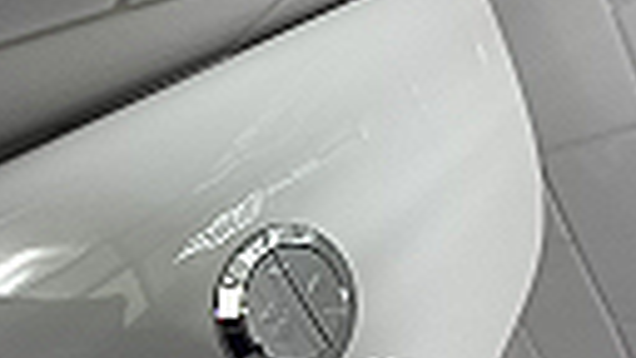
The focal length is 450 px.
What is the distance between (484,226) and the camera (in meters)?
0.249

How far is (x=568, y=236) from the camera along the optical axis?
0.356 meters

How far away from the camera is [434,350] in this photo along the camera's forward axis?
0.688 ft

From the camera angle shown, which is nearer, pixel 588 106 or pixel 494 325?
pixel 494 325

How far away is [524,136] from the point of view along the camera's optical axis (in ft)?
0.966

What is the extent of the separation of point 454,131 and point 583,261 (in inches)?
7.41

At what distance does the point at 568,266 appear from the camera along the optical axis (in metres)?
0.362

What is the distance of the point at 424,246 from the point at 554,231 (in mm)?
198

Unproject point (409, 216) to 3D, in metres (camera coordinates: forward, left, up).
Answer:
(0.219, -0.045, -0.018)

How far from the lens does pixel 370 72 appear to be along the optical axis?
0.745ft

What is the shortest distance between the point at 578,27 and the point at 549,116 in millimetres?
62

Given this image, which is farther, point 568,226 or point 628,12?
point 568,226

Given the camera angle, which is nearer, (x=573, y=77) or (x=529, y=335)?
(x=573, y=77)

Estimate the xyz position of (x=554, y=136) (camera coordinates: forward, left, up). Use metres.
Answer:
(0.340, -0.174, 0.031)

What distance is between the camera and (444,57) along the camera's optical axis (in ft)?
0.867

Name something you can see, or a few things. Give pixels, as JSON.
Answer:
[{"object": "round chrome flush button", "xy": [285, 305]}]

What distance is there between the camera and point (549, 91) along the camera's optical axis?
33.3 cm

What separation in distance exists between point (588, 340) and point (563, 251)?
8.2 cm
